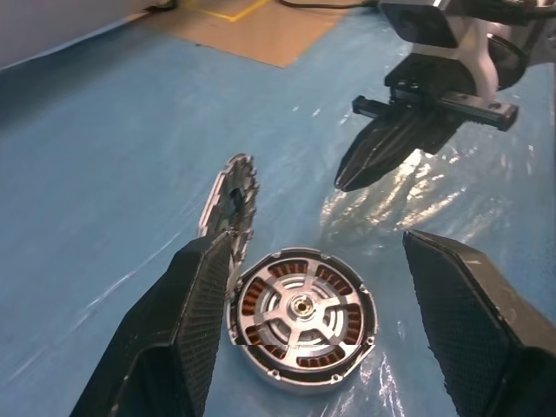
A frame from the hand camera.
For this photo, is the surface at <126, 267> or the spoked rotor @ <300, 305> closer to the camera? the spoked rotor @ <300, 305>
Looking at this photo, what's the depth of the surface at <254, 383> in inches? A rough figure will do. 9 in
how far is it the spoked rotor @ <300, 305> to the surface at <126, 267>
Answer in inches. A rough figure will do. 6 in
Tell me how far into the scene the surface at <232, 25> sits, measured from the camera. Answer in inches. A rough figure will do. 23 in
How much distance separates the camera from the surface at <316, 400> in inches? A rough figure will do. 8 in
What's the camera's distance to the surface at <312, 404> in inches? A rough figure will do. 8 in
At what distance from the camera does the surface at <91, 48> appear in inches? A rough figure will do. 21 in
